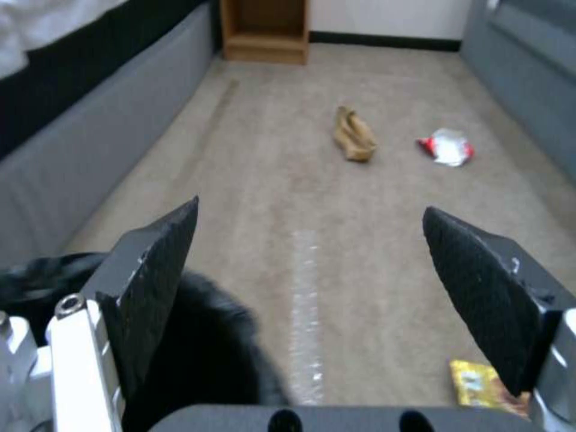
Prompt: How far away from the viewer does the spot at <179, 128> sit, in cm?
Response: 97.6 centimetres or so.

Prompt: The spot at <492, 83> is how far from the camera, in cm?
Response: Estimated at 123.2 centimetres.

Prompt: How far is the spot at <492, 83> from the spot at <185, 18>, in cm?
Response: Somewhere around 128.7 centimetres.

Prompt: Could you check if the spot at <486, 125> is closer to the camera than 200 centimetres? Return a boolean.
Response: True

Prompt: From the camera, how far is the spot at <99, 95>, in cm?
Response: Roughly 68.3 centimetres from the viewpoint.

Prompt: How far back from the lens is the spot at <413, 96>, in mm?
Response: Its depth is about 1203 millimetres.

